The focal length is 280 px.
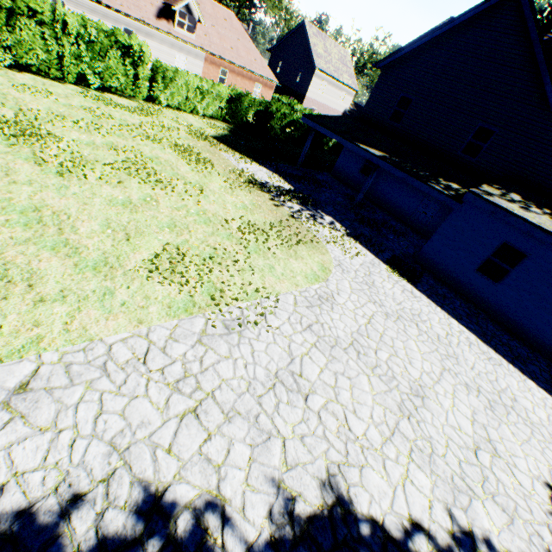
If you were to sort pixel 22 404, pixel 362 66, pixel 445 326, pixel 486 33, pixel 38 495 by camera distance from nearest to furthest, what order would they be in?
pixel 38 495
pixel 22 404
pixel 445 326
pixel 486 33
pixel 362 66

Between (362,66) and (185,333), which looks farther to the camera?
(362,66)

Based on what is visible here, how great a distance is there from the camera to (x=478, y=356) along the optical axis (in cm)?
811

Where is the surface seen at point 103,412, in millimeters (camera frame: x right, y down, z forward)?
(-2228, 1762, 3557)

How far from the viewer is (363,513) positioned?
12.4 ft

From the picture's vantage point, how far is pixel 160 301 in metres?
5.32

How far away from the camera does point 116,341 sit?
4.36 metres

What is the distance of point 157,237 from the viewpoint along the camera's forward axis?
22.4 ft

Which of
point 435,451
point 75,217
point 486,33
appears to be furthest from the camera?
point 486,33

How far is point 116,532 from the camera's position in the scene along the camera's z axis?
9.18 feet

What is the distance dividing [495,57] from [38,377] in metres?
20.9

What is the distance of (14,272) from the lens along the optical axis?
4641 mm

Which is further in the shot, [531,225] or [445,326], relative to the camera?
[531,225]

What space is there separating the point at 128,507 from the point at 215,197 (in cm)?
872

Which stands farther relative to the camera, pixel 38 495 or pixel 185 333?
pixel 185 333

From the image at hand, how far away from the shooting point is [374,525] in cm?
371

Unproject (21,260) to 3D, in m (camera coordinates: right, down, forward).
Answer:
(-4.50, -0.28, 4.88)

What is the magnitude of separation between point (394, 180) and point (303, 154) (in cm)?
615

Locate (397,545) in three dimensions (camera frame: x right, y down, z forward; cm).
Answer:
(159, 354, 363)

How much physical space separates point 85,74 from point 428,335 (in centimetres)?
2043

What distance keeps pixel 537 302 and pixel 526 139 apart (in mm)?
8501

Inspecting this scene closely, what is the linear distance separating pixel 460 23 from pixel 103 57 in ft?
60.1

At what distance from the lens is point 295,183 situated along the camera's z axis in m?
15.2
